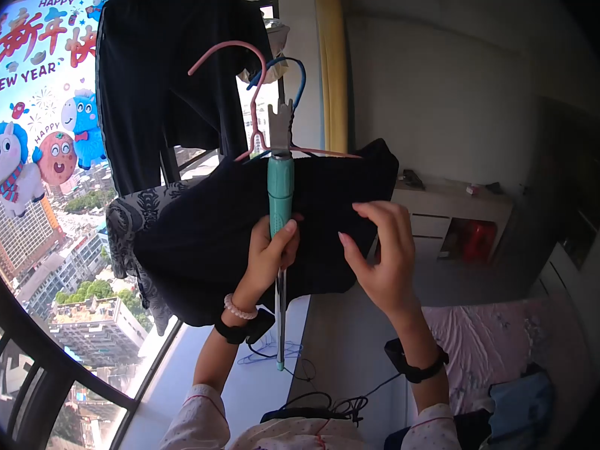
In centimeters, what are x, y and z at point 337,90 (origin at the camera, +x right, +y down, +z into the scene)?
(21.5, -73.6, 109.9)

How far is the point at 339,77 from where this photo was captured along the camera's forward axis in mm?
1073

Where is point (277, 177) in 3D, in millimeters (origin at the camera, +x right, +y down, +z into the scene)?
(-23, -51, 239)

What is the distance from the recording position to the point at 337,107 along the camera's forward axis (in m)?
1.14

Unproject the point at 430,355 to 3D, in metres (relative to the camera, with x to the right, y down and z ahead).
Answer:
(0.186, 0.183, 0.248)

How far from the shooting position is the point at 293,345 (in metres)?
1.07

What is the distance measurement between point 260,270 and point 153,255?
6.21 inches

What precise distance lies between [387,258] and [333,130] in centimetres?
114.3

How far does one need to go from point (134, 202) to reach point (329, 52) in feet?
4.19

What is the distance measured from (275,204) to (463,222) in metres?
2.56

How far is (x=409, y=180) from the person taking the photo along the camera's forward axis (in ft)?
6.37

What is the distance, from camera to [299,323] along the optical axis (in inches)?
47.06

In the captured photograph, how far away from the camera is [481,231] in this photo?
6.791ft

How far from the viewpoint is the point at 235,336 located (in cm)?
32.2

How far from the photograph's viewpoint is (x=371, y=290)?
24.3 cm

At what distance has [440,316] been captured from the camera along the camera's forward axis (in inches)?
44.02
